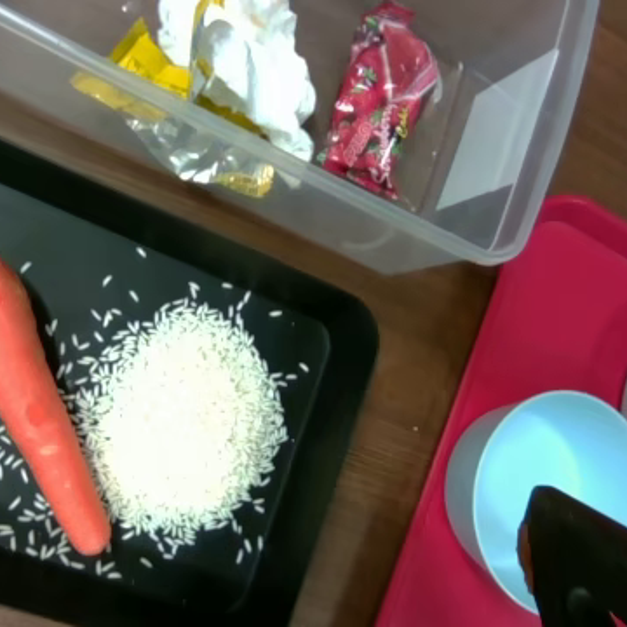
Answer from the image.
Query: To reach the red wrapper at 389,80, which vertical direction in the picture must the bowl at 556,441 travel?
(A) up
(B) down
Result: (A)
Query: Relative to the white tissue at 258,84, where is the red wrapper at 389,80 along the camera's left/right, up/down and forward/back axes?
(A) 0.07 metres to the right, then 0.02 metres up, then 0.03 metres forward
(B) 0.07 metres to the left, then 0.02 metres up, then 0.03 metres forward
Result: (A)
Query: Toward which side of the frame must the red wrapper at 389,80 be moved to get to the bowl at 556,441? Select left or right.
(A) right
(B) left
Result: (A)
